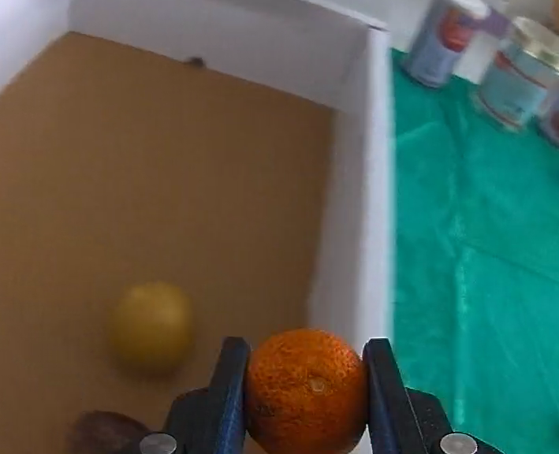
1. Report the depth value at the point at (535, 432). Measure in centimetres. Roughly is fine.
30 centimetres.
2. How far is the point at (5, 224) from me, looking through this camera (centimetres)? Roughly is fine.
29 centimetres.
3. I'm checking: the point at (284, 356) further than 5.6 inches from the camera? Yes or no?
No.
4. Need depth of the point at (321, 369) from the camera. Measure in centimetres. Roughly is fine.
11 centimetres.
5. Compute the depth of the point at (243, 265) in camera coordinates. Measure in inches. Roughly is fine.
13 inches.
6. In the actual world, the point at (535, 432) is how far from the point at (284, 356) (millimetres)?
298 millimetres.
